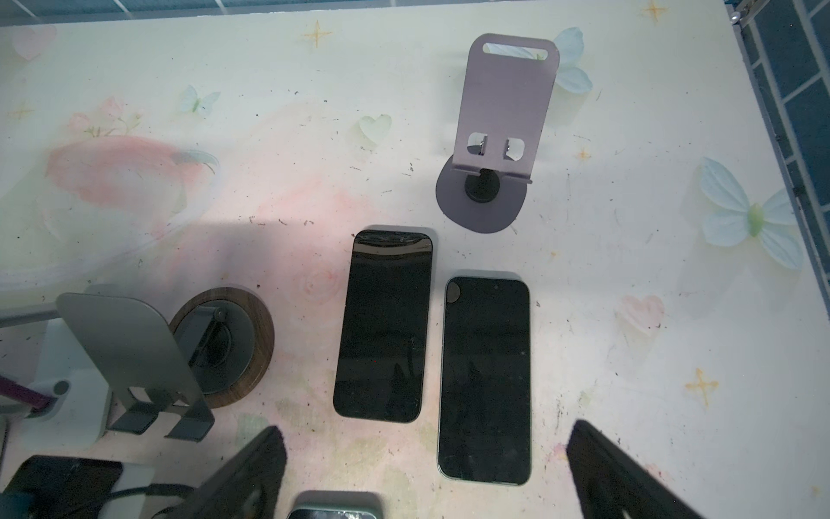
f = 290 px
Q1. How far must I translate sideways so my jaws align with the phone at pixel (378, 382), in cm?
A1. Maybe 3.4 centimetres to the left.

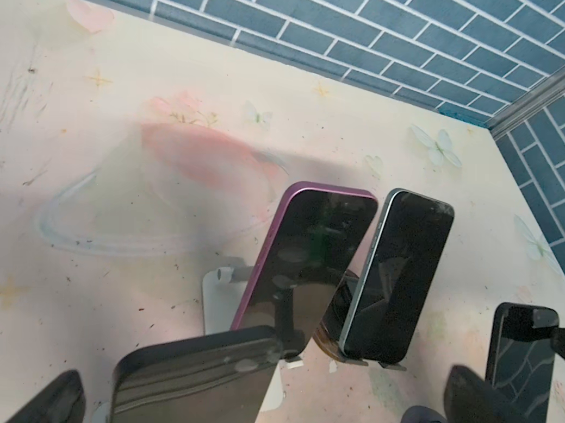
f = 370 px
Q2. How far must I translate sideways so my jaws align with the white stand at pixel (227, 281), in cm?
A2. Maybe 3.3 centimetres to the left.

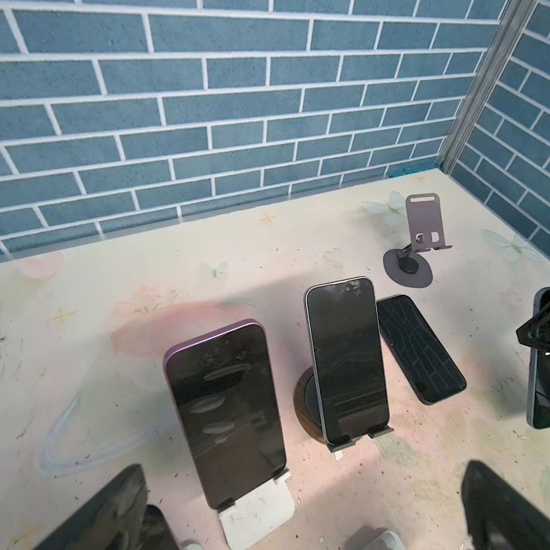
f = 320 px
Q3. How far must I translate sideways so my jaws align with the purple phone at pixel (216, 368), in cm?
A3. Maybe 5.9 centimetres to the left.

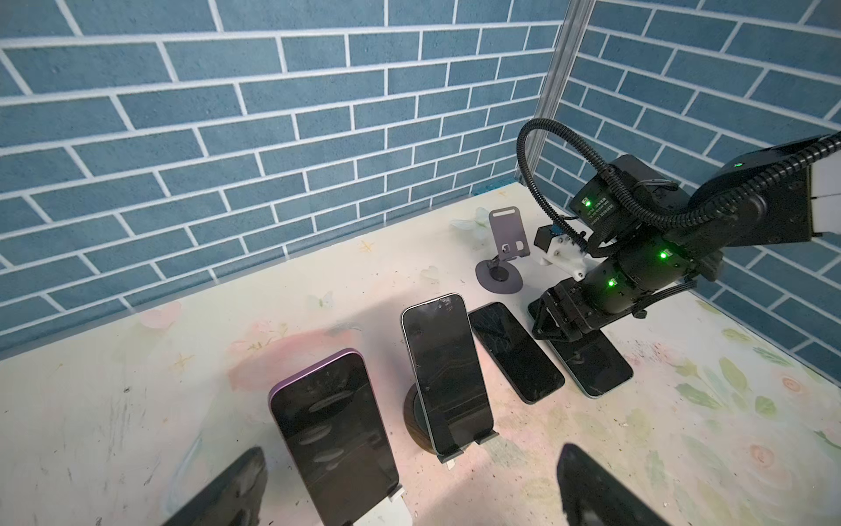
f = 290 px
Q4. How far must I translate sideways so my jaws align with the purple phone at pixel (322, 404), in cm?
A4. Maybe 6.5 centimetres to the left.

